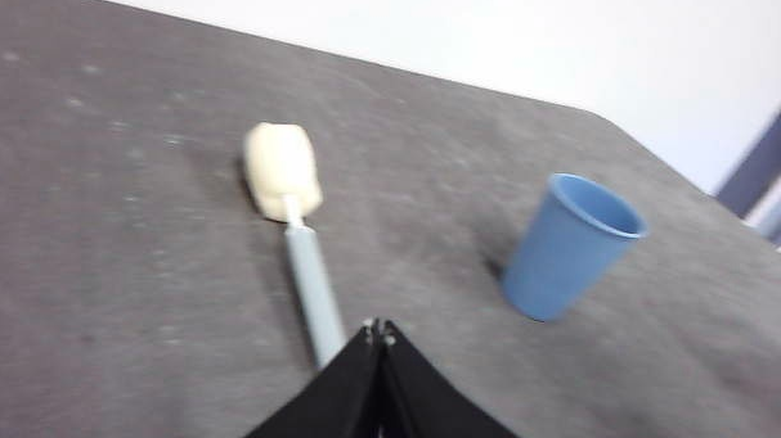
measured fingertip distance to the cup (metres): 0.354
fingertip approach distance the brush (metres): 0.273
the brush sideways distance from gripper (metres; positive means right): -0.060
